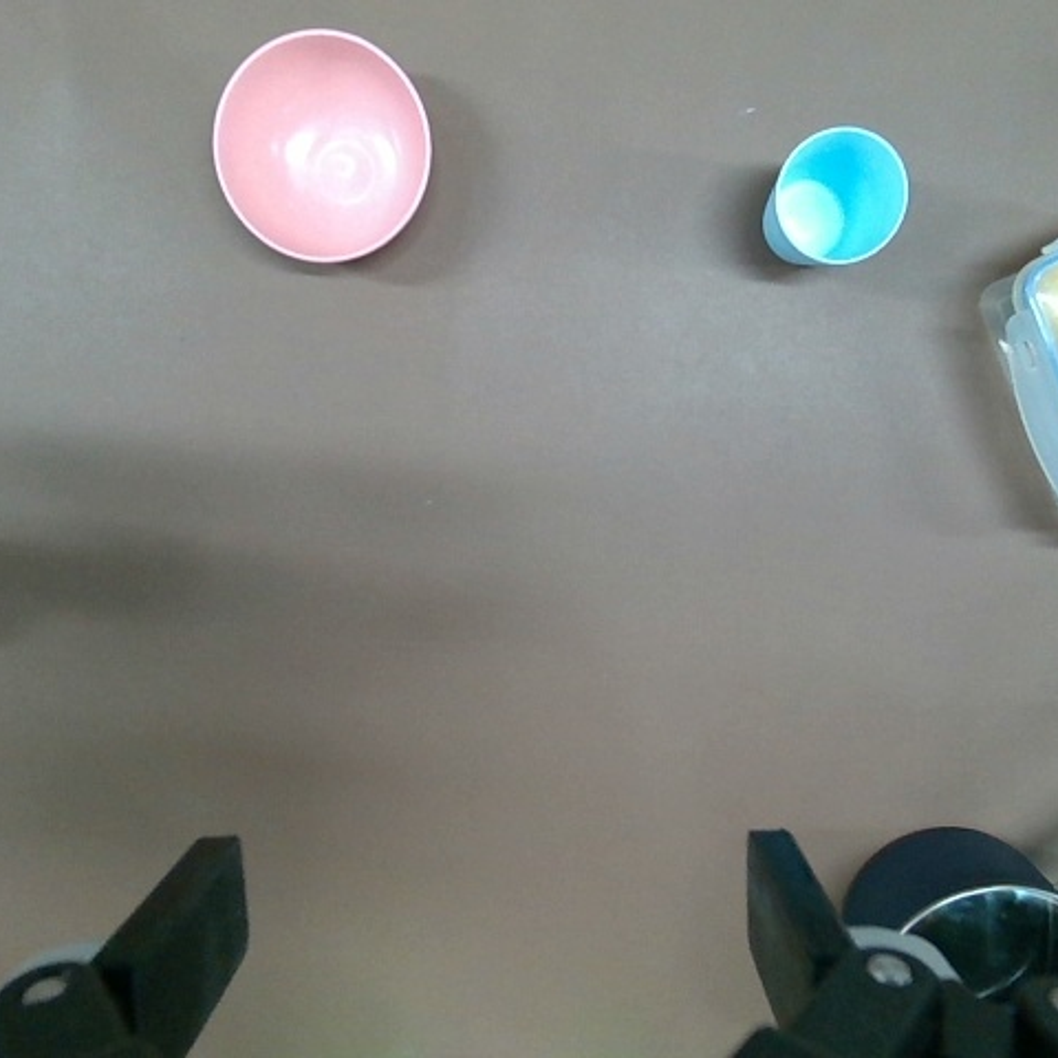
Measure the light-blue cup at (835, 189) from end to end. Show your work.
Actual size: about 8.1 cm
Endpoints: (835, 128), (835, 263)
Size in the image = 263 - 128 = 135 px
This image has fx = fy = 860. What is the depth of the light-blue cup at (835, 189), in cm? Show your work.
Depth = focal length * actual size / size in the image = 860 * 8.1 / 135 = 51.6 cm
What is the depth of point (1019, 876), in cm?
58.8
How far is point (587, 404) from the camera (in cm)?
59.1
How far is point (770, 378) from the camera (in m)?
0.585
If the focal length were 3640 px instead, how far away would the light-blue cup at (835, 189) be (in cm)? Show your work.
Depth = focal length * actual size / size in the image = 3640 * 8.1 / 135 = 218.4 cm
